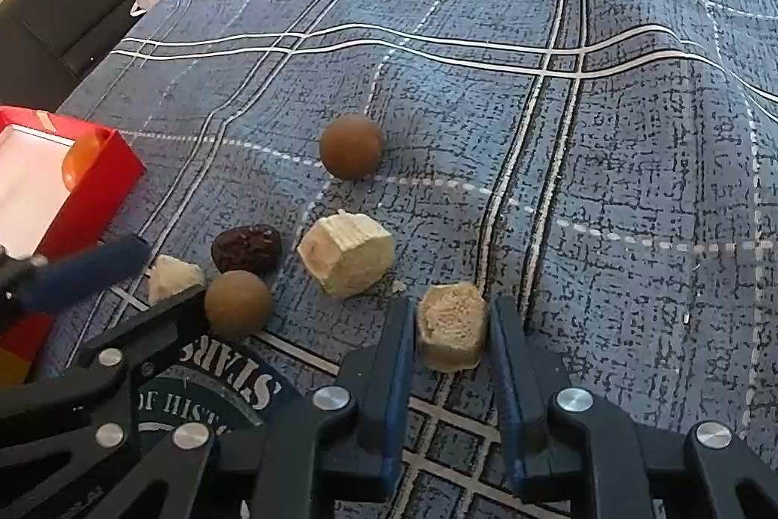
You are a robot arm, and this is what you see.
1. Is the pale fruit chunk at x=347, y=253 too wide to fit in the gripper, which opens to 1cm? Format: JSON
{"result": true}
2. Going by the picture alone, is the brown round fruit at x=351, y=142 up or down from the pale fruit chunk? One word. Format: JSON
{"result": "up"}
